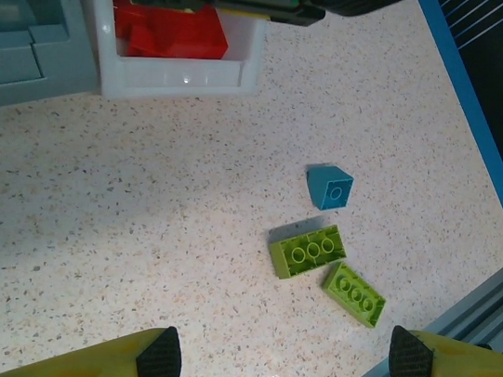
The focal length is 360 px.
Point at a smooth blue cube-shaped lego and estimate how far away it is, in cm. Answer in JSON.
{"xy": [329, 183], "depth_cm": 34.1}
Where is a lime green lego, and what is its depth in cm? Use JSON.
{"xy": [346, 286], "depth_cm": 33.9}
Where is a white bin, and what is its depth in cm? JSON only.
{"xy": [126, 76], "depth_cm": 24.8}
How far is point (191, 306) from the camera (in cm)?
27.5
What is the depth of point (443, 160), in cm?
46.9
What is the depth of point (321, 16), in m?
0.201
